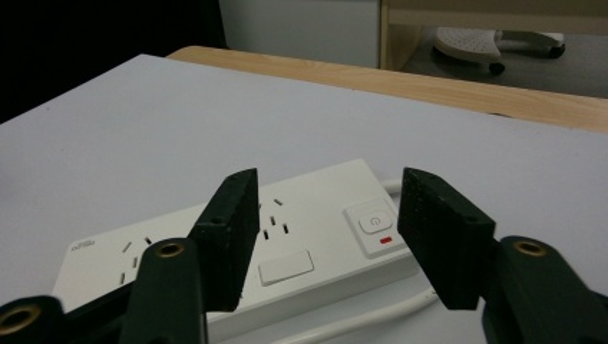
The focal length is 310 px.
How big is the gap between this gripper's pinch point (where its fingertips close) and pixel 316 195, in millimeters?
98

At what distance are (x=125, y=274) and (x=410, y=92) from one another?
334 mm

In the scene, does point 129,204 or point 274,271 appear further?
point 129,204

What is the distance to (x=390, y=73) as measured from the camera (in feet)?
1.337

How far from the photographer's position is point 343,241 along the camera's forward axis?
0.591 ft

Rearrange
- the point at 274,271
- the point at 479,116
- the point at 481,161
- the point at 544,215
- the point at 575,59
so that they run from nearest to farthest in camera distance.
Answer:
the point at 274,271 < the point at 544,215 < the point at 481,161 < the point at 479,116 < the point at 575,59

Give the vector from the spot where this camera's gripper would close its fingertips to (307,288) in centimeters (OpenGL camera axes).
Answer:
(-0.7, -5.5, -5.1)

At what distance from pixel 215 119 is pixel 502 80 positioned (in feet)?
4.854

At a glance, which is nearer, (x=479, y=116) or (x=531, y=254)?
(x=531, y=254)

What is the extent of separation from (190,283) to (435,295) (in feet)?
0.492

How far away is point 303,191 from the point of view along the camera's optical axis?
214mm

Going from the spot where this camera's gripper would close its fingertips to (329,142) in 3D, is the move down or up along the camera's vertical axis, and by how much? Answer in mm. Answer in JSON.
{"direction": "up", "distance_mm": 33}

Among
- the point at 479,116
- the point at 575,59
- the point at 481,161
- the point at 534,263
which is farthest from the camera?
the point at 575,59

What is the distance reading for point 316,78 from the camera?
1.388ft

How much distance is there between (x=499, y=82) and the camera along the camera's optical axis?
1.384 meters

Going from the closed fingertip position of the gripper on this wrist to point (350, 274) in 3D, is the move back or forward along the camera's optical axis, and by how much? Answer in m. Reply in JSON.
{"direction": "forward", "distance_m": 0.053}

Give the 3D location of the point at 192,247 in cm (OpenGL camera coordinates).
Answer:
(-2.5, -1.7, -7.1)

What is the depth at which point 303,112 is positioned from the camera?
1.088 feet

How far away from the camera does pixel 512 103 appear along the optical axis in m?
0.326

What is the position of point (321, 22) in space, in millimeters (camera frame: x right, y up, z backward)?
(79, 644, -1338)

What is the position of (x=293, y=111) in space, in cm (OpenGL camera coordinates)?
(-1.1, 6.5, -33.6)

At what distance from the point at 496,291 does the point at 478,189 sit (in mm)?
180

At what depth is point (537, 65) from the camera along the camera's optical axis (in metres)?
1.451

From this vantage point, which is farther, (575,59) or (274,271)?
(575,59)

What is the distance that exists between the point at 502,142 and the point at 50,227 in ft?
1.248

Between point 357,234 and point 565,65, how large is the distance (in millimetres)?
1782

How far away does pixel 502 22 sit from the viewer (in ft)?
3.545
